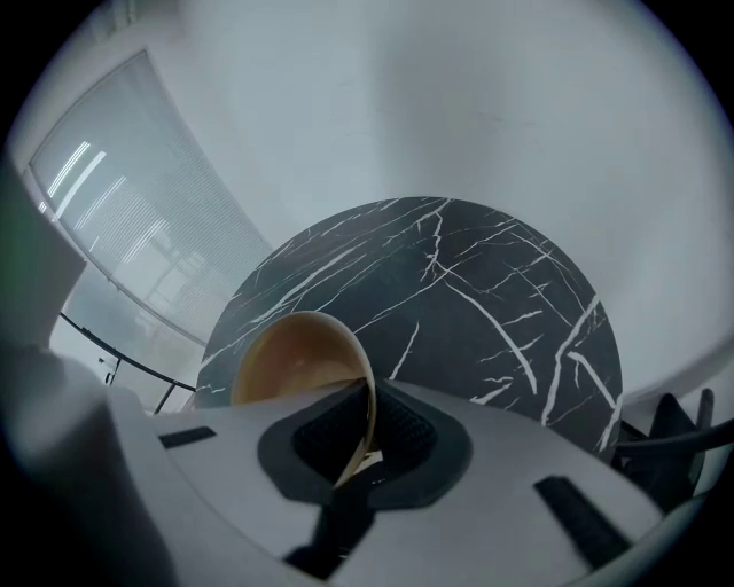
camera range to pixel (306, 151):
22 inches.
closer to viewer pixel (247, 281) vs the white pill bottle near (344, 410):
Not in frame.
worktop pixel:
(482, 286)
